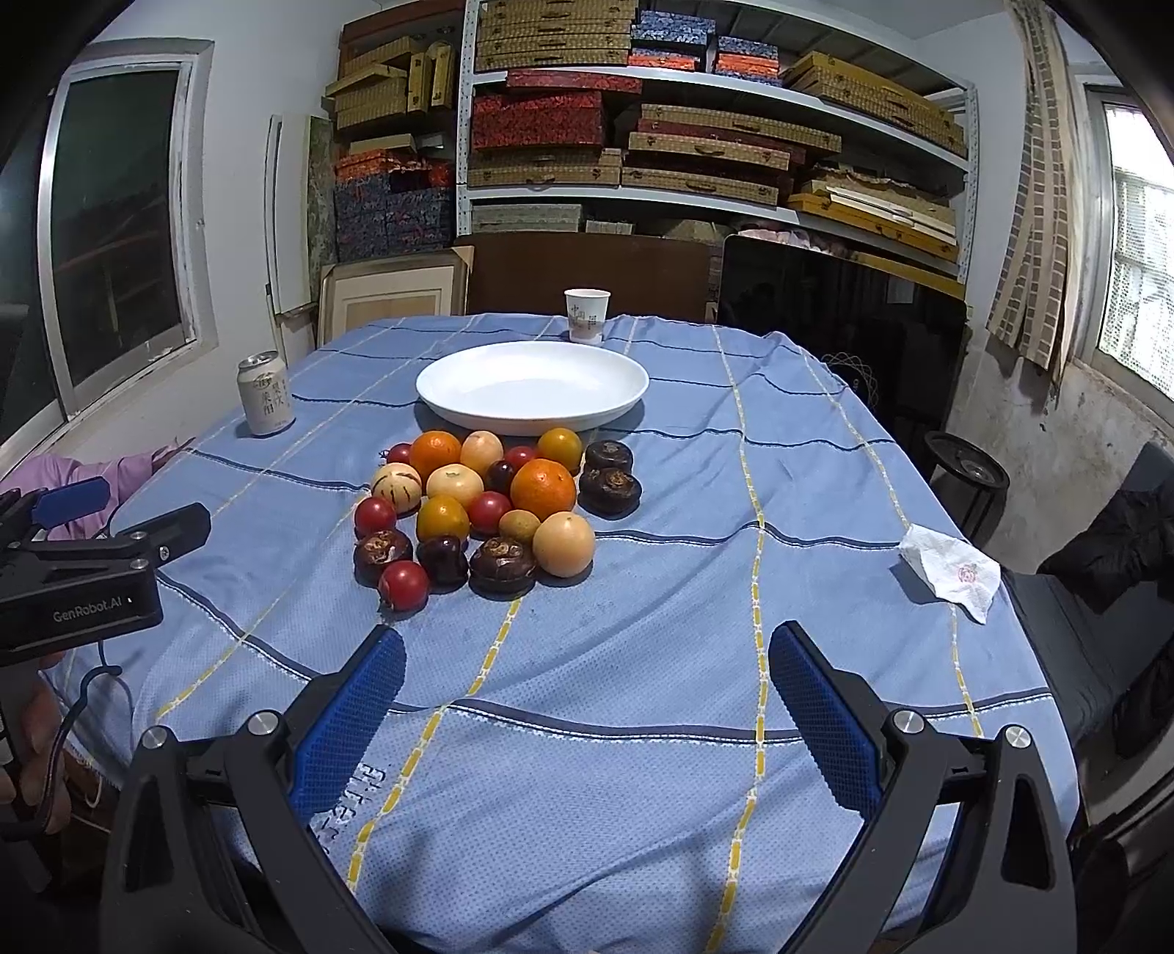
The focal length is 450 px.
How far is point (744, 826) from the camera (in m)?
0.147
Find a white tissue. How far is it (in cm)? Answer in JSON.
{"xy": [960, 574], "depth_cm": 25.4}
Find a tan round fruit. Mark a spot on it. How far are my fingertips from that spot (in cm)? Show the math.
Where the fingertips would meet: pixel (593, 625), depth ~ 12.9 cm
Tan round fruit: pixel (564, 541), depth ~ 27.5 cm
Forward = object depth - fingertip depth = 27.5 - 12.9 = 14.6 cm
Right of the fingertips ~ -1.6 cm
Down from the fingertips ~ -1.1 cm
Total distance = sqrt(forward**2 + right**2 + down**2) = sqrt(14.6**2 + (-1.6)**2 + (-1.1)**2) = 14.7 cm
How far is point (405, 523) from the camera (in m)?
0.323
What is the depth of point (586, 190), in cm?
125.9
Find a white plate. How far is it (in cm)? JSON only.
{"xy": [523, 389], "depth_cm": 51.9}
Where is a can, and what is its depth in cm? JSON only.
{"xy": [263, 379], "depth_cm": 39.6}
